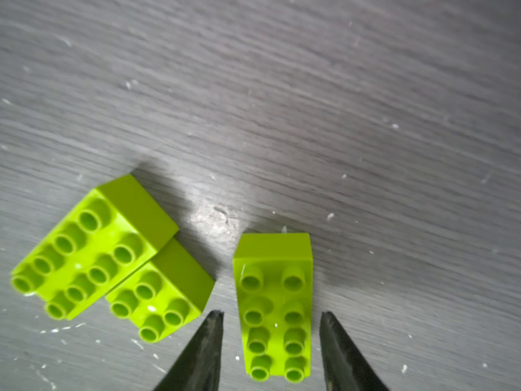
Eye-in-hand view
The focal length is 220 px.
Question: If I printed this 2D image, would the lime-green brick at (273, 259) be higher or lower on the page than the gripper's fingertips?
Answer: Higher.

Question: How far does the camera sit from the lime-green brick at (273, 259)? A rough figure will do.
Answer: 8 centimeters.

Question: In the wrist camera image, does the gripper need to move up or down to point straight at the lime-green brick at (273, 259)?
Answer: Up.

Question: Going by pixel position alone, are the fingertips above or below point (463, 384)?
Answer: Above.

